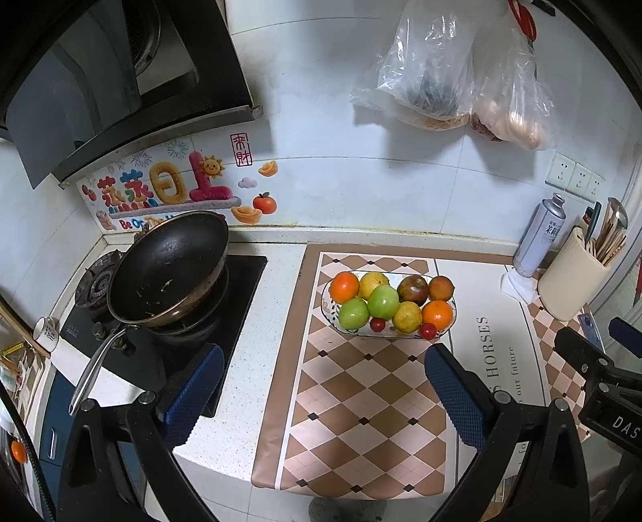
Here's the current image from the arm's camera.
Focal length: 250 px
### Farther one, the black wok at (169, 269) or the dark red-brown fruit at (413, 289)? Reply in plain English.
It's the black wok.

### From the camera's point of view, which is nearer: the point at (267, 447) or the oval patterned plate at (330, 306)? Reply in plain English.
Closer: the point at (267, 447)

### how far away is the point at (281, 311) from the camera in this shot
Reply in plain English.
The point at (281, 311) sits about 50.4 centimeters away.

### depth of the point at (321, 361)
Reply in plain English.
Roughly 42.5 centimeters.

